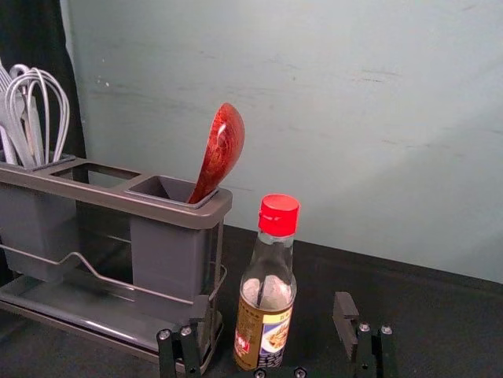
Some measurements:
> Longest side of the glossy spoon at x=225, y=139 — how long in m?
I'd put the glossy spoon at x=225, y=139 at 0.07 m.
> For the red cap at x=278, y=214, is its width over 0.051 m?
No.
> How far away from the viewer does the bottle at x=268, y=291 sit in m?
It's 0.24 m away.
